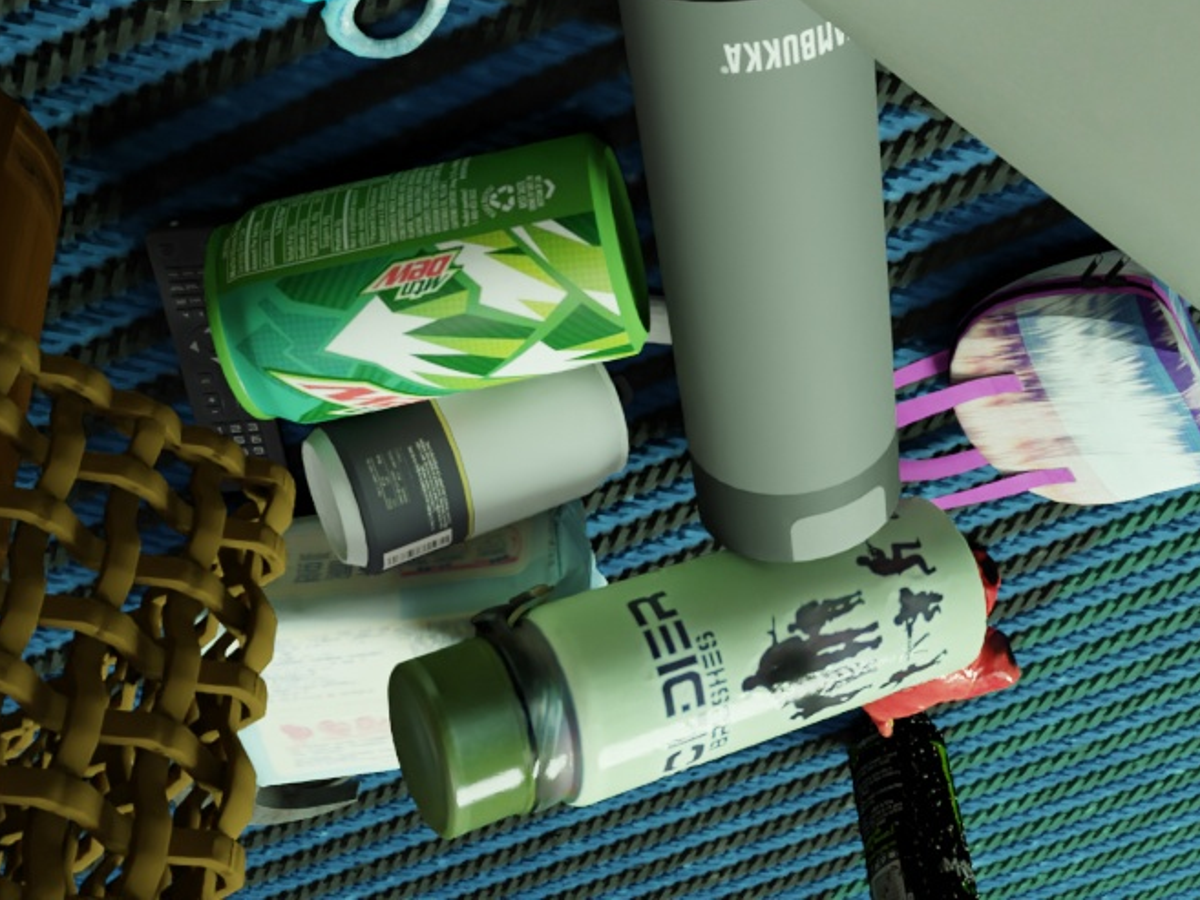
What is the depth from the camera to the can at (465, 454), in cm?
65.9
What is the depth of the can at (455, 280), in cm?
60.9
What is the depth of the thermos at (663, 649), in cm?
65.2
